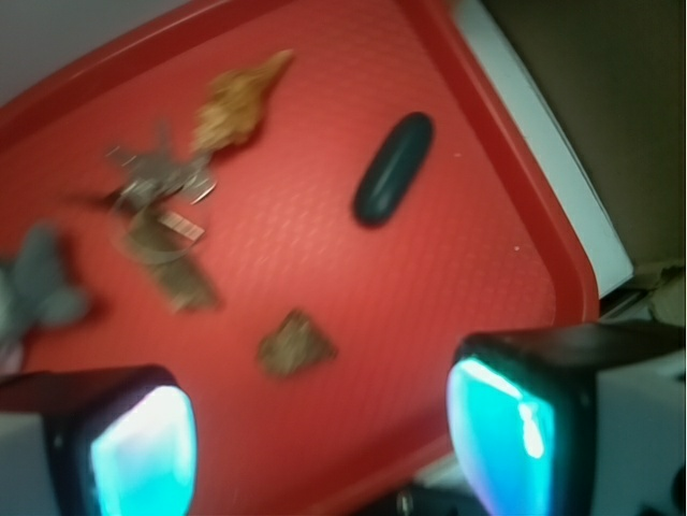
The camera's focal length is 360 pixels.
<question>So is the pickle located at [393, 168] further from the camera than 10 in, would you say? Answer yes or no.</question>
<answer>no</answer>
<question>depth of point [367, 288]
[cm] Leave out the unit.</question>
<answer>22.4</answer>
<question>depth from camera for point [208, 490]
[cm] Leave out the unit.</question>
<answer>21.0</answer>
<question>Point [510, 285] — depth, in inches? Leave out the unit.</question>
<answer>8.9</answer>
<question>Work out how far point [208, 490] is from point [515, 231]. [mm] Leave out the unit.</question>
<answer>256</answer>
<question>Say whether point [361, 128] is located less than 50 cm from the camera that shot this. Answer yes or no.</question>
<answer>yes</answer>
